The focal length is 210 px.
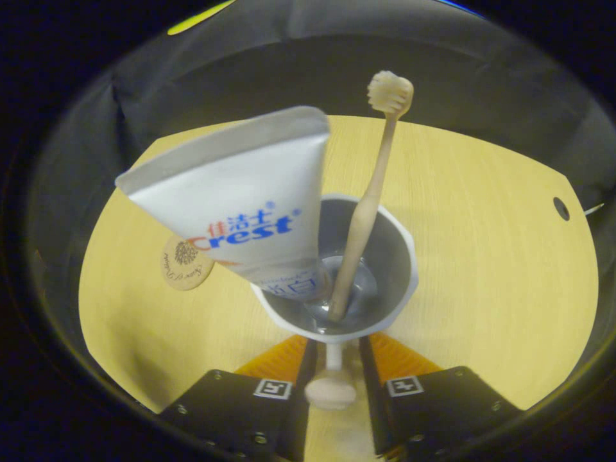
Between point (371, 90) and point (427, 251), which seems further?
point (427, 251)

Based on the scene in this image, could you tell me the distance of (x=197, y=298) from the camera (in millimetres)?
195

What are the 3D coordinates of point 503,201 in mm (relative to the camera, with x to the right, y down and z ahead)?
(263, -50, 185)

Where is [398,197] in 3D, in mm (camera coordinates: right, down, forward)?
(102, -43, 215)

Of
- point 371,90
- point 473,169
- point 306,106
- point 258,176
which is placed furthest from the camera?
point 306,106

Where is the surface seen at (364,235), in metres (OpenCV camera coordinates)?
(0.028, 0.003, 0.099)

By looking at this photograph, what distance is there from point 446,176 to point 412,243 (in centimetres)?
20.5

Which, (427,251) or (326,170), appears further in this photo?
(326,170)

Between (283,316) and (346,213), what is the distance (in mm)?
77

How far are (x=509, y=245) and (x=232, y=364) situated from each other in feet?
1.125

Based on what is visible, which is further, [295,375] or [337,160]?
[337,160]

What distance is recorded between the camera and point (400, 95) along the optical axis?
0.059 meters

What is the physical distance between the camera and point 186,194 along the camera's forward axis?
36mm

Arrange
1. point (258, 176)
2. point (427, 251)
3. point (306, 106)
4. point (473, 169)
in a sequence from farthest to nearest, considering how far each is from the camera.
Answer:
point (306, 106), point (473, 169), point (427, 251), point (258, 176)

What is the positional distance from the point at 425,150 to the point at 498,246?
18.6 cm

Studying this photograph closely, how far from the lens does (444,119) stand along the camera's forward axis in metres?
0.255

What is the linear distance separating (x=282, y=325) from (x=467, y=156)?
34.9cm

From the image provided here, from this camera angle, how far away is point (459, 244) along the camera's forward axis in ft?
0.572

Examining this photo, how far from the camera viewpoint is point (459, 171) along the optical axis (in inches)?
8.68

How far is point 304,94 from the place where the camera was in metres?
0.297

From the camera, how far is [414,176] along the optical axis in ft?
0.743

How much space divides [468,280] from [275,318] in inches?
7.37

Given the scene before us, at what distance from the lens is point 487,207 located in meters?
0.186
